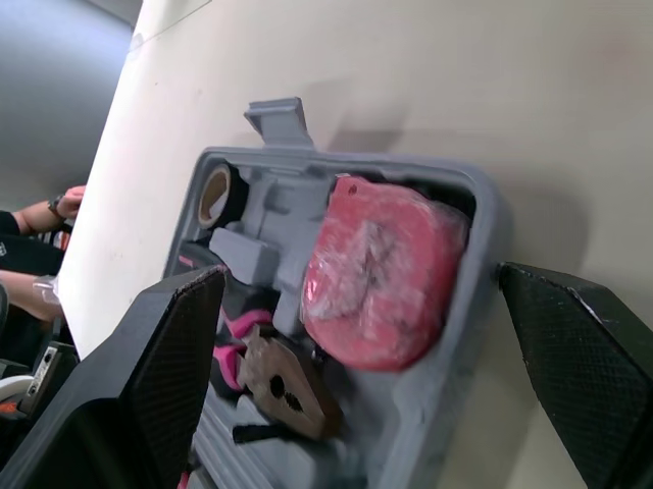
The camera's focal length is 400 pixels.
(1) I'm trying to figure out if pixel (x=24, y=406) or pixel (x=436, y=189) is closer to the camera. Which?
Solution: pixel (x=436, y=189)
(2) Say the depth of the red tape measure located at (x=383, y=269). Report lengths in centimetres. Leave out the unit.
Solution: 11.1
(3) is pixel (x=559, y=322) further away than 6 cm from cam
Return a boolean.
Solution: True
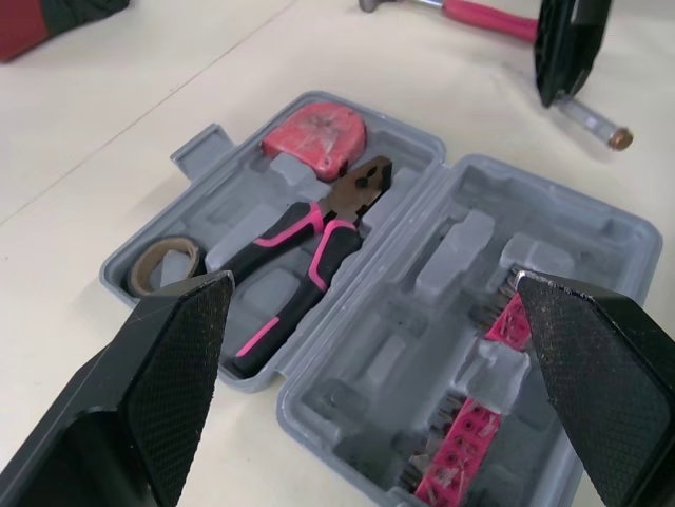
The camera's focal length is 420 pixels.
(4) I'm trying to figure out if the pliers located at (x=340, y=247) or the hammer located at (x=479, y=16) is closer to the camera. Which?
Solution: pliers
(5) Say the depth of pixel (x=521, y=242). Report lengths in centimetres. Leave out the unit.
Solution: 22.6
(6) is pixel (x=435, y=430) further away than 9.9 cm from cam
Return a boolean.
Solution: True
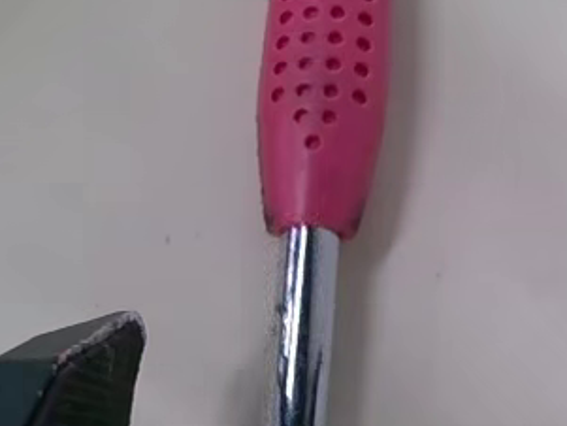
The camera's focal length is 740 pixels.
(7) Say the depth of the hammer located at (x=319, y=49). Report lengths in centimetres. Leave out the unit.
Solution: 12.8
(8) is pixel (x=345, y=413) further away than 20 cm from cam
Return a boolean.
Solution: False
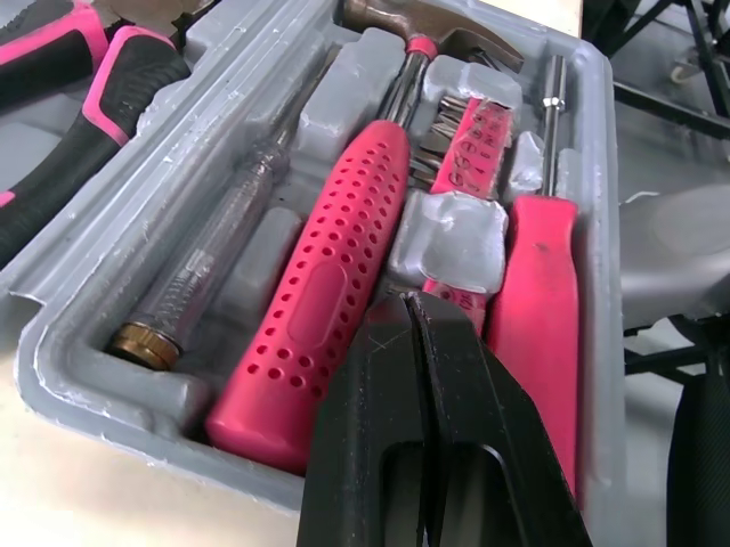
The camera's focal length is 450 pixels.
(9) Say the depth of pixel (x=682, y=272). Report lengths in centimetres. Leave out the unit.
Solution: 27.0
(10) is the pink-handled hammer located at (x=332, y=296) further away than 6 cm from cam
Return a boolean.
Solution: True
